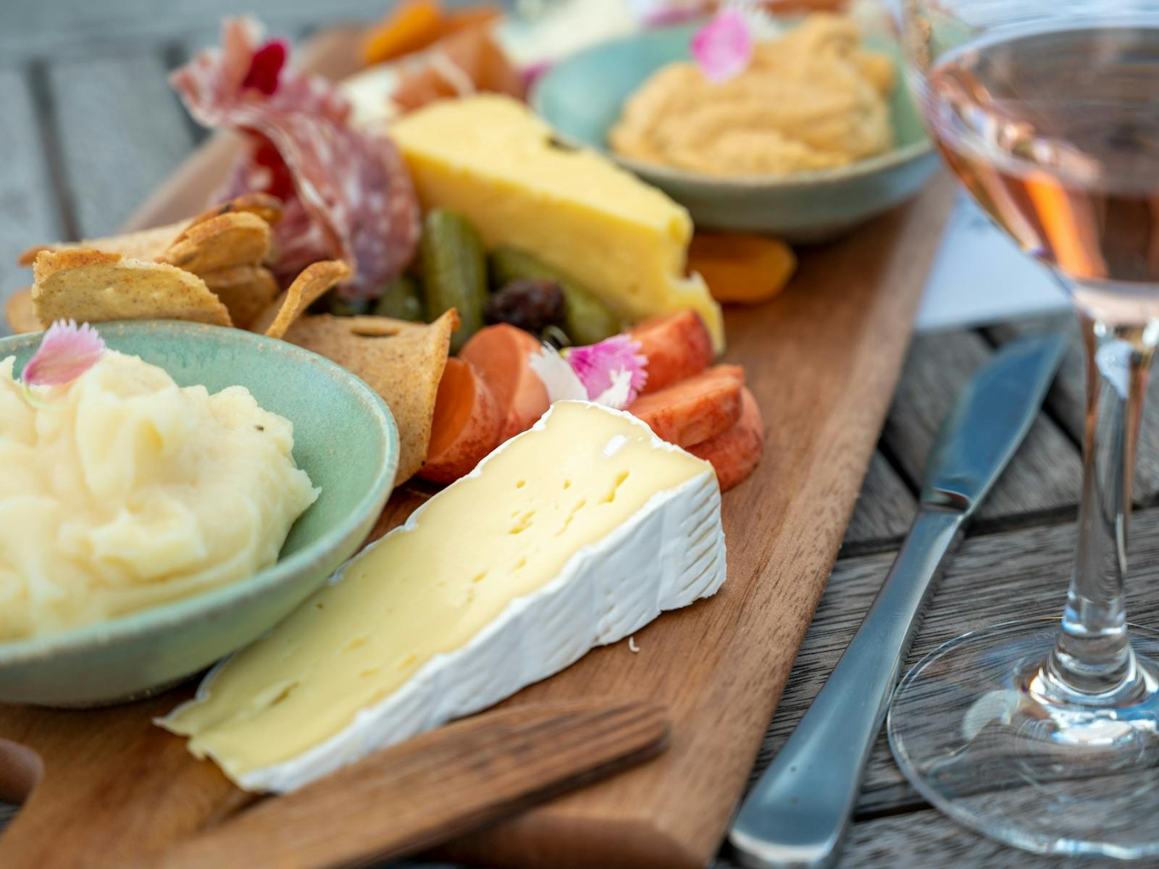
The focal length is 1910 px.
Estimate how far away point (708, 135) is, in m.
0.561
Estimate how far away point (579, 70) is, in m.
0.615
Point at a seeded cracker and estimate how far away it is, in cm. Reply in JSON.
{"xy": [387, 368], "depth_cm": 45.4}
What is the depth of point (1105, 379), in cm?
35.9
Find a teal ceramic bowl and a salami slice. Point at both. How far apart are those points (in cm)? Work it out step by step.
Teal ceramic bowl: at (733, 198), depth ≈ 54.1 cm
Salami slice: at (305, 158), depth ≈ 50.9 cm
Gap in the image plane ≈ 11.7 cm
Depth gap = 54.1 − 50.9 = 3.2 cm
Total distance = √(gap in the image plane² + depth gap²) = √(11.7² + 3.2²) = 12.1 cm
